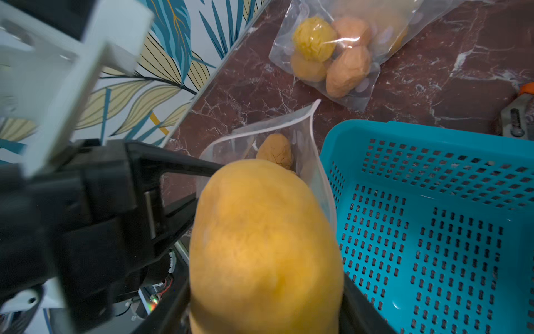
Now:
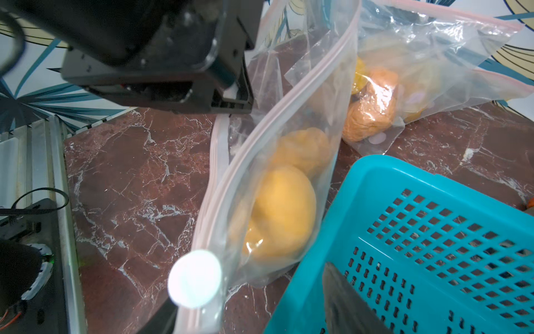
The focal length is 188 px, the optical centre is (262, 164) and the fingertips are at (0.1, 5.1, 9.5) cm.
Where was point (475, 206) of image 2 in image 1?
[431, 139]
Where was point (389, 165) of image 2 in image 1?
[354, 126]
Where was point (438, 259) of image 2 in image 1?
[424, 178]
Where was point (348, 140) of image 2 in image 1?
[336, 98]
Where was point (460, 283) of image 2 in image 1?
[447, 190]
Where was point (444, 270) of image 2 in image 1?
[432, 184]
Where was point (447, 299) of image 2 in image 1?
[437, 202]
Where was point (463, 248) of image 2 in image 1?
[437, 167]
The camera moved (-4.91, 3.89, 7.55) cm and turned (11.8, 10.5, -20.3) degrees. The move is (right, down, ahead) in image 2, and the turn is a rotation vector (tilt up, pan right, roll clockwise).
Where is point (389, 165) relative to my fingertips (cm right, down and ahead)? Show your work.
Same point in image 1: (354, 126)
Lens distortion: small
Corrected for the turn = (354, 126) rotated by (-11.8, -10.5, 20.3) degrees = (315, 192)
Parallax in x = 315 - 389 = -74 px
Pixels from centre = 315 - 262 = 53 px
Depth = (focal length · move right - pixels from centre · move ahead) / parallax = (188 · (-4.91) - 53 · 7.55) / (-74) = (-923.08 - 400.15) / (-74) = -1323.23 / (-74) = 17.9 cm
Right of the camera = (x - centre x) · depth / focal length = (389 - 262) · 17.9 / 188 = 12.1 cm
Down from the camera = (y - centre y) · depth / focal length = (165 - 164) · 17.9 / 188 = 0.1 cm
Offset = (right, down, depth) - fingertips = (12.1, 0.1, 17.9) - (0.1, 5.1, 9.5) = (12.0, -5.0, 8.4) cm
Would the fingertips close on that exact spot? no
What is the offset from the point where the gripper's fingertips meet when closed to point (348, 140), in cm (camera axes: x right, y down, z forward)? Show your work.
Same point in image 1: (336, 98)
Lens distortion: small
Corrected for the turn = (336, 98) rotated by (-11.8, -10.5, 20.3) degrees = (307, 162)
Parallax in x = 307 - 348 = -41 px
Pixels from centre = 307 - 262 = 45 px
Depth = (focal length · move right - pixels from centre · move ahead) / parallax = (188 · (-4.91) - 45 · 7.55) / (-41) = (-923.08 - 339.75) / (-41) = -1262.83 / (-41) = 30.8 cm
Right of the camera ≈ 14.2 cm
Down from the camera ≈ -3.7 cm
Offset = (right, down, depth) - fingertips = (14.2, -3.7, 30.8) - (0.1, 5.1, 9.5) = (14.1, -8.8, 21.3) cm
Would the fingertips close on that exact spot? no
